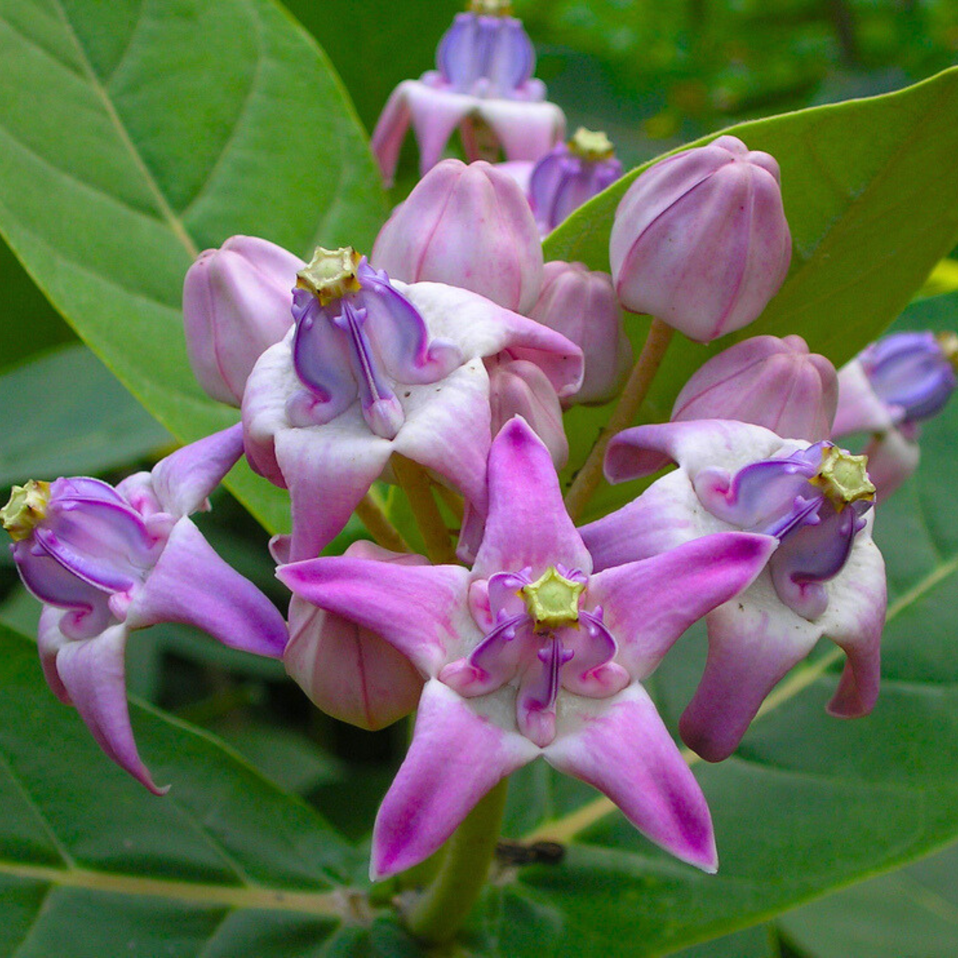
I'm trying to figure out if the thick green stem at pixel [621, 416] or the magenta petal at pixel [393, 603] is closer to the camera. Which?
[A] the thick green stem
[B] the magenta petal

B

how long is the thing, the magenta petal at pixel [393, 603]
Answer in inches.

0.7in

How far off is the magenta petal at pixel [393, 603] from the opened flower facing camera at pixel [534, 658], in inches?

0.5in

How wide should I open the fingers to get around the opened flower facing camera at pixel [534, 658]?
[A] 1.4in
[B] 2.5in
[C] 7.8in
[D] 4.4in

A

Could you estimate how far the opened flower facing camera at pixel [534, 658] is from the camera?
[A] 1.3in
[B] 2.8in
[C] 5.9in

C

